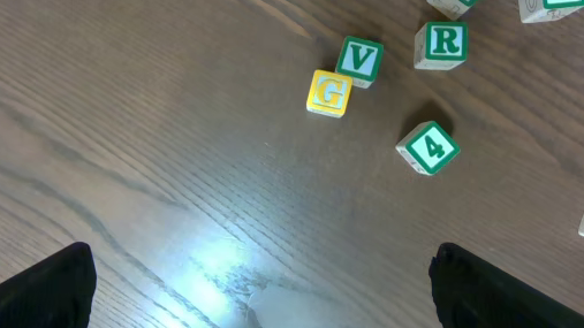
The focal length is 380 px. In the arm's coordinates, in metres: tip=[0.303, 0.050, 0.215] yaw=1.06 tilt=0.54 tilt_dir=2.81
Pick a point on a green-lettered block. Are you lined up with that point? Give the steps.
Green-lettered block: at (426, 147)
Spot straight below the gripper: (284, 191)
Offset right in the image ≈ 0.106 m
Offset up in the image ≈ 0.038 m
Image right, in the arm's axes = (cos(yaw), sin(yaw)) = (cos(1.06), sin(1.06)) = (0.489, 0.872)
Image up, in the arm's axes = (-sin(yaw), cos(yaw)) = (-0.872, 0.489)
Move = offset right × image right + offset up × image up = 0.106 × (0.489, 0.872) + 0.038 × (-0.872, 0.489) = (0.019, 0.111) m
Target = tip + move = (0.303, 0.050) + (0.019, 0.111) = (0.322, 0.161) m
Length of the move = √(0.019² + 0.111²) = 0.113 m
Lined up (within 0.02 m)? 0.113 ≥ 0.02, so no
